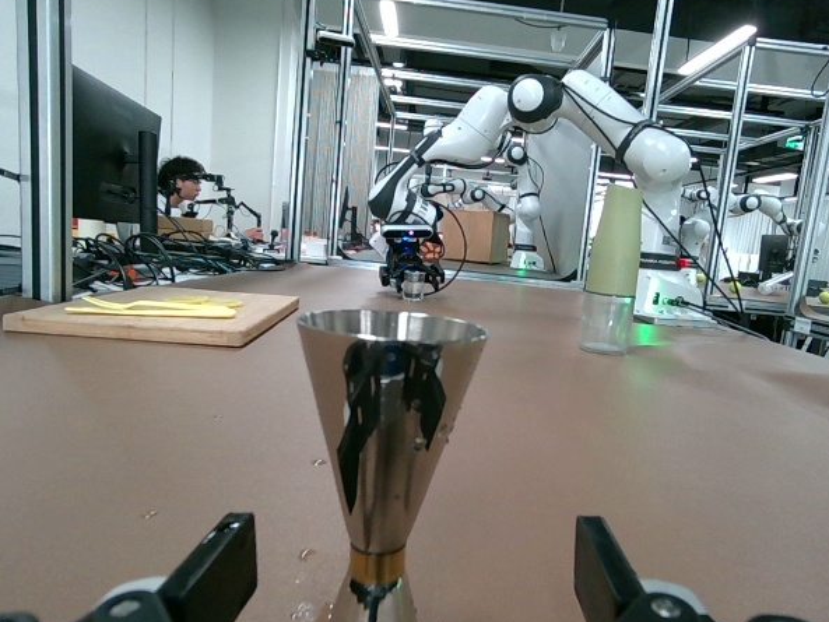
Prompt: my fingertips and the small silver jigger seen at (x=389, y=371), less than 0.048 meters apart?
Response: No

